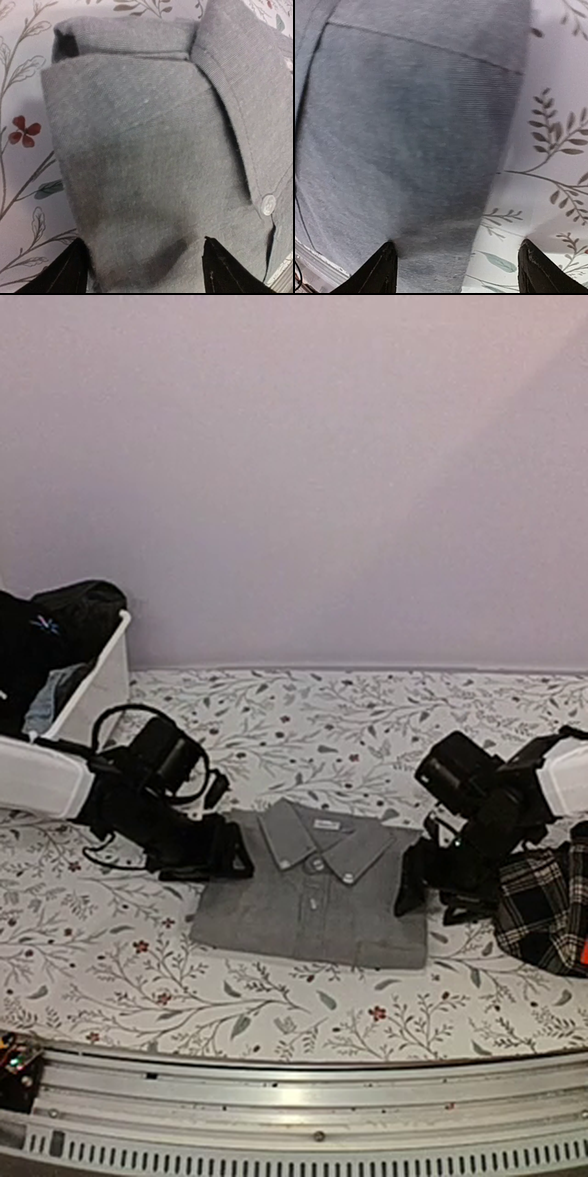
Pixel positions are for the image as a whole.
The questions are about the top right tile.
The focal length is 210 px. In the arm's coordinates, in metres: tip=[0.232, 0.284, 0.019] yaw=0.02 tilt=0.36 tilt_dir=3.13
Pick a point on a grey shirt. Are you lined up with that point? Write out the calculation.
Grey shirt: at (399, 134)
Spot straight below the gripper: (464, 237)
Offset right in the image ≈ -0.026 m
Offset up in the image ≈ 0.056 m
Image right, in the arm's axes = (cos(yaw), sin(yaw)) = (cos(0.02), sin(0.02)) = (1.000, 0.020)
Image up, in the arm's axes = (-sin(yaw), cos(yaw)) = (-0.020, 1.000)
Move = offset right · image right + offset up · image up = -0.026 · (1.000, 0.020) + 0.056 · (-0.020, 1.000) = (-0.027, 0.055) m
Target = tip + move = (0.232, 0.284) + (-0.027, 0.055) = (0.205, 0.339) m
Length of the move = √((-0.027)² + 0.055²) = 0.061 m
Lined up (within 0.02 m)? 0.061 ≥ 0.02, so no
